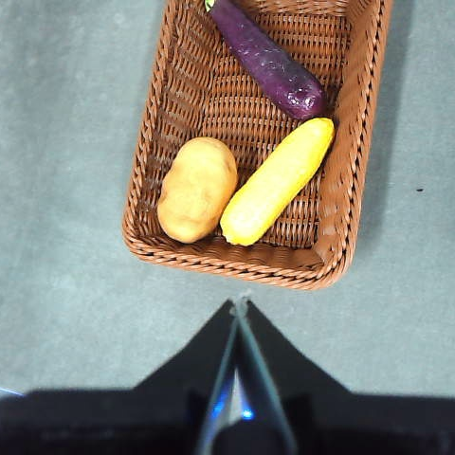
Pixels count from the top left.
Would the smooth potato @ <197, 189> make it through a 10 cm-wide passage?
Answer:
Yes.
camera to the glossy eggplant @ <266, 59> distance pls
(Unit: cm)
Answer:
Its depth is about 37.0 cm.
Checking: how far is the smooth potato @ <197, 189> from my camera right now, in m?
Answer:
The camera is 0.348 m from the smooth potato @ <197, 189>.
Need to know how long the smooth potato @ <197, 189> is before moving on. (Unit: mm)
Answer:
It's about 91 mm long.
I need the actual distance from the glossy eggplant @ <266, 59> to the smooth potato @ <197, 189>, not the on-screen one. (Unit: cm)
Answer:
~13.0 cm
